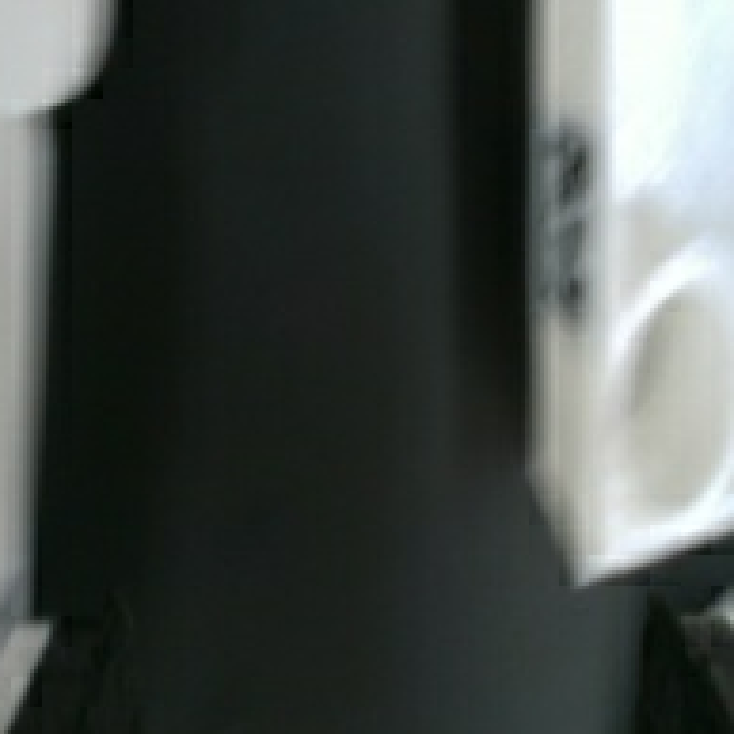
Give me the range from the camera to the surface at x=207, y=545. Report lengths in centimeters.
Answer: 14.2 centimeters.
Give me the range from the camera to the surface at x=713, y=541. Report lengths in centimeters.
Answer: 15.8 centimeters.
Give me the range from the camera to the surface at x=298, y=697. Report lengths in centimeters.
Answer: 15.2 centimeters.
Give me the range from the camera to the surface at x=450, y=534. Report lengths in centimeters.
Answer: 14.9 centimeters.
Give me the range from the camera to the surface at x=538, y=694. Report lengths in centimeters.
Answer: 15.9 centimeters.
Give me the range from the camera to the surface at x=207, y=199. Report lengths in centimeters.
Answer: 12.9 centimeters.
